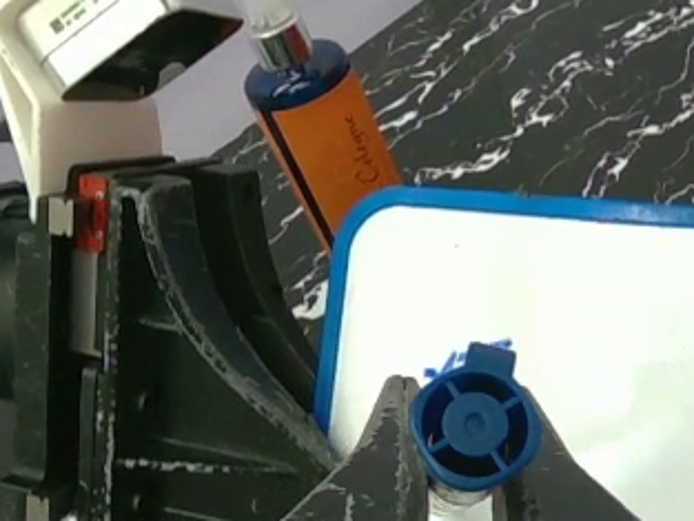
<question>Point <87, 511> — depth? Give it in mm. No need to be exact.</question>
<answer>248 mm</answer>
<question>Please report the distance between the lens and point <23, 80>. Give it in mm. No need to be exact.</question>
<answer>232 mm</answer>
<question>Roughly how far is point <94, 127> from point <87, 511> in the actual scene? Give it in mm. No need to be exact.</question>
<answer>105 mm</answer>
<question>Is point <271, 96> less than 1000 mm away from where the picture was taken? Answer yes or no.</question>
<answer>yes</answer>
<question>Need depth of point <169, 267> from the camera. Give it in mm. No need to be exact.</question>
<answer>234 mm</answer>
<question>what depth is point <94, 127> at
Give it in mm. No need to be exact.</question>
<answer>252 mm</answer>
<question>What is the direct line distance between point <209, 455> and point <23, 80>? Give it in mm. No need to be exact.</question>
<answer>109 mm</answer>
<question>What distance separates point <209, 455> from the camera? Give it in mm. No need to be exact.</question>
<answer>250 mm</answer>
